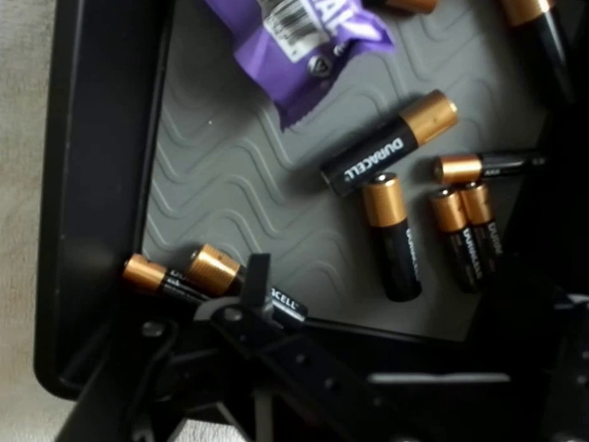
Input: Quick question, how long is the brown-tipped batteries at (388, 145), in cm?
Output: 4.9 centimetres.
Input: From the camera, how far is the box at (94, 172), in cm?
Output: 13.6 centimetres.
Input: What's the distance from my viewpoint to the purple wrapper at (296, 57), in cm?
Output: 13.6 centimetres.
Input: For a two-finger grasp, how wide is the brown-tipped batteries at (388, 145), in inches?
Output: 0.5 inches.
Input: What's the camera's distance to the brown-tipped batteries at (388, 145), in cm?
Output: 15.7 centimetres.
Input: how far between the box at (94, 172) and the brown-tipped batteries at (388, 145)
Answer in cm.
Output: 9.2 centimetres.
